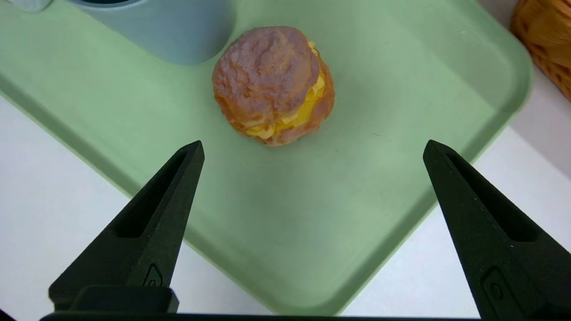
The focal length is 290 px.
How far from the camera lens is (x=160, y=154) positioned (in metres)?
0.219

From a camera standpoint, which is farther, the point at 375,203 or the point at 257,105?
the point at 375,203

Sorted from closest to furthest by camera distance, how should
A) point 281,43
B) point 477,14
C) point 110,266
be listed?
point 110,266 → point 281,43 → point 477,14

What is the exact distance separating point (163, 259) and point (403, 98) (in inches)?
7.84

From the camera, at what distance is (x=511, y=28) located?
214 millimetres

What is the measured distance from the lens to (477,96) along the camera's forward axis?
22.0 cm

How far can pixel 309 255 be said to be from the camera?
22.5 cm

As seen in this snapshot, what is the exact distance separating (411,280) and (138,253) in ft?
0.735

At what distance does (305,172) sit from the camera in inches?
8.71

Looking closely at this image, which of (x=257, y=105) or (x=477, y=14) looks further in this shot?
(x=477, y=14)

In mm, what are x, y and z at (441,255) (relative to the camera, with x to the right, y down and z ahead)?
(123, 75, 231)

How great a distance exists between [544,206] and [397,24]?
0.610 ft

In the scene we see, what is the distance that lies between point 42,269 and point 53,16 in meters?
0.193

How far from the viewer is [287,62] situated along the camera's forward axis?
0.536 feet

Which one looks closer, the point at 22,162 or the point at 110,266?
the point at 110,266

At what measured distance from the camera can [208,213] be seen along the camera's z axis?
22.2 cm

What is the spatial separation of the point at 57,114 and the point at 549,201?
0.389 metres

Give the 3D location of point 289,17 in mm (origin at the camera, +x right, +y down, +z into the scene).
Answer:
(1, -107, 212)

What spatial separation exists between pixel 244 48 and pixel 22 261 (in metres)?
0.239

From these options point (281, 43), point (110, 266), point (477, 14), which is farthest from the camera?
point (477, 14)

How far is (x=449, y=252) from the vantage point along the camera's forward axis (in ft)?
0.757

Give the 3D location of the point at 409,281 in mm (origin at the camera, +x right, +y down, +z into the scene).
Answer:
(98, 96, 231)

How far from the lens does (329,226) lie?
0.736ft
